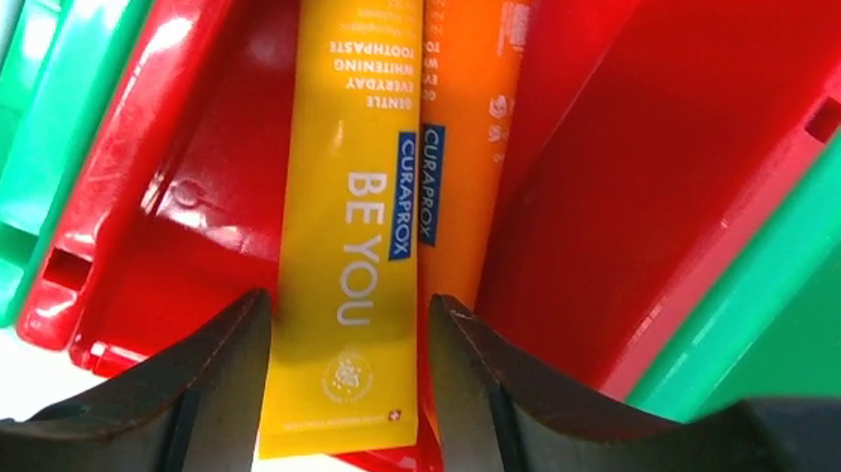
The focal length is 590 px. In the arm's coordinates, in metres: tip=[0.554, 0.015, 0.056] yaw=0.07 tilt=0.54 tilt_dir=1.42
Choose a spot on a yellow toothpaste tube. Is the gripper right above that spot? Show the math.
Yellow toothpaste tube: pixel (342, 376)
Spot straight below the gripper: (346, 306)
Offset right in the image ≈ -0.001 m
Offset up in the image ≈ -0.018 m
Image right, in the arm's axes = (cos(yaw), sin(yaw)) = (cos(0.07), sin(0.07)) = (0.998, 0.070)
Image up, in the arm's axes = (-sin(yaw), cos(yaw)) = (-0.070, 0.998)
Move = offset right × image right + offset up × image up = -0.001 × (0.998, 0.070) + (-0.018) × (-0.070, 0.998) = (0.000, -0.018) m
Goal = tip + move = (0.554, 0.015) + (0.000, -0.018) = (0.554, -0.003) m
Distance to move = √(0.000² + (-0.018)²) = 0.018 m
Lined up (within 0.02 m)? 0.018 < 0.02, so yes
